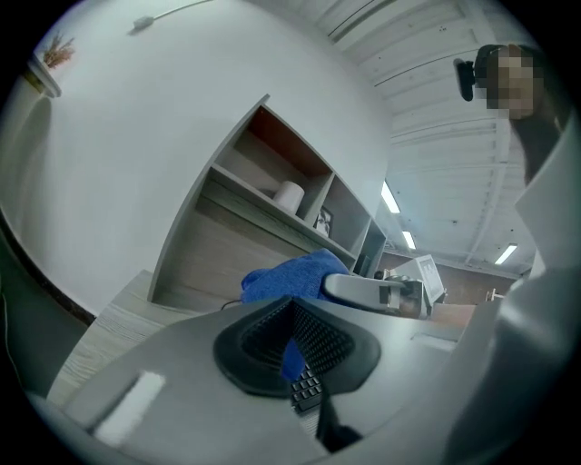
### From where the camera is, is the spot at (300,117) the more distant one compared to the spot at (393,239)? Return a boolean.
False

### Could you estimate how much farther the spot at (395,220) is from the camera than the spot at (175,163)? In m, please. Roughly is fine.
Approximately 3.00 metres

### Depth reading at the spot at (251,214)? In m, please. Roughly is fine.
Approximately 0.43 metres

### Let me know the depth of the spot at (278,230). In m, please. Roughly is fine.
Approximately 0.49 metres

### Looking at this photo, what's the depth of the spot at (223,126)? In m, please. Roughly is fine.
Approximately 0.35 metres

